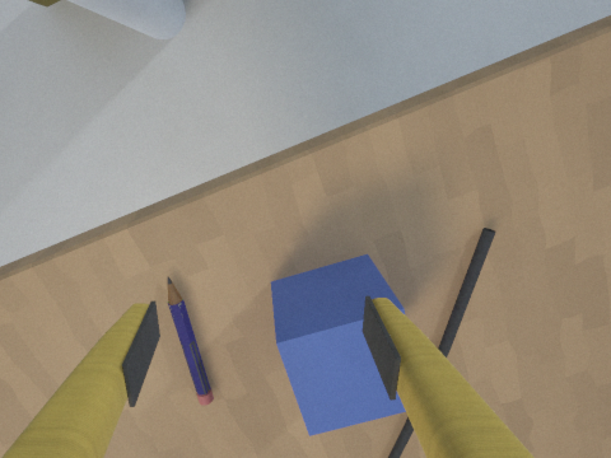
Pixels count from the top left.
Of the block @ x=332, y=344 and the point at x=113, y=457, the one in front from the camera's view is the block @ x=332, y=344.
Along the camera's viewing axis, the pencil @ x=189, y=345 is 221mm out.
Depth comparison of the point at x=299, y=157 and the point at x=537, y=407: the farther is the point at x=537, y=407.
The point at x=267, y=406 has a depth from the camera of 254mm.
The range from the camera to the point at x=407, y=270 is 231mm.
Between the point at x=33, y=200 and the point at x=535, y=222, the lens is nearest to the point at x=535, y=222.
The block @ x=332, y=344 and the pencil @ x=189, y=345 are 92mm apart.
